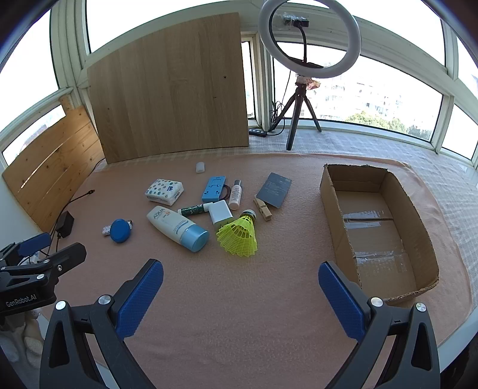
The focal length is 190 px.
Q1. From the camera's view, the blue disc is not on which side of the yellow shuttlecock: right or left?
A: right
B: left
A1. A: right

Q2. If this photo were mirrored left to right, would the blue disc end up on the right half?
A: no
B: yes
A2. B: yes

